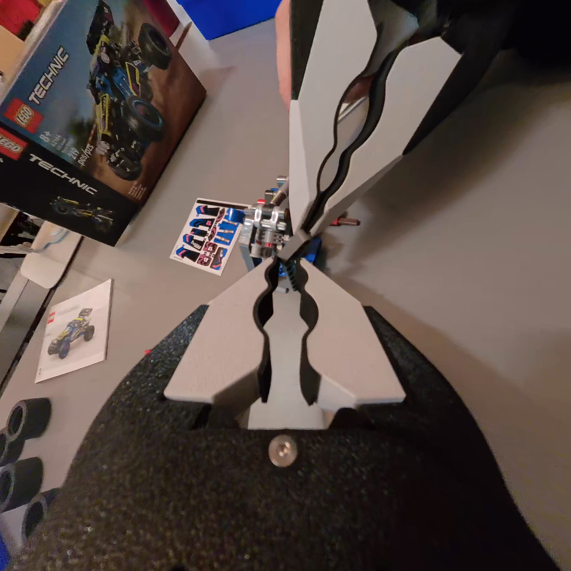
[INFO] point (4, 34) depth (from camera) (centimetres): 28
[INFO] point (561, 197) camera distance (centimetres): 14
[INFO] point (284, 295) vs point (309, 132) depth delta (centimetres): 9
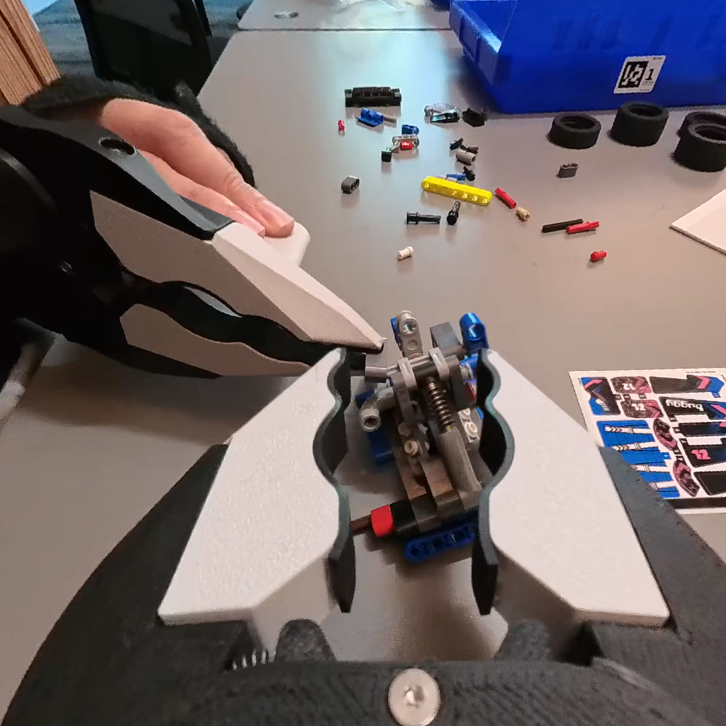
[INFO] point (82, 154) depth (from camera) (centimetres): 15
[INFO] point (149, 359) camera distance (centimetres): 20
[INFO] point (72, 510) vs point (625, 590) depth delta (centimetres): 13
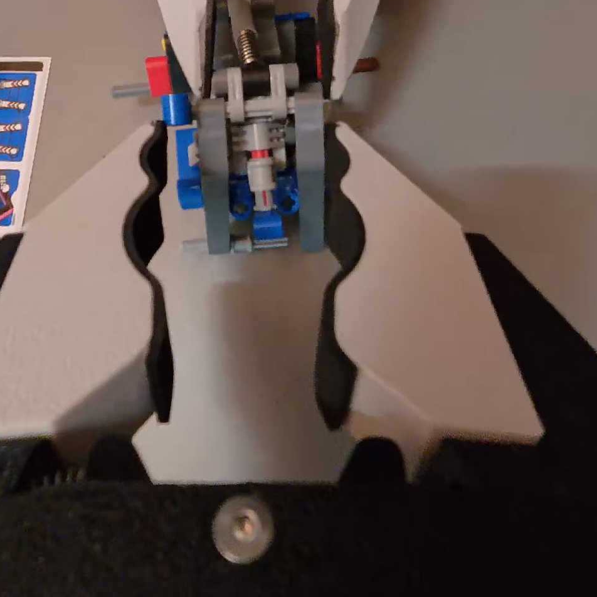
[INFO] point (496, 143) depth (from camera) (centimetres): 19
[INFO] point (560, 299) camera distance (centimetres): 19
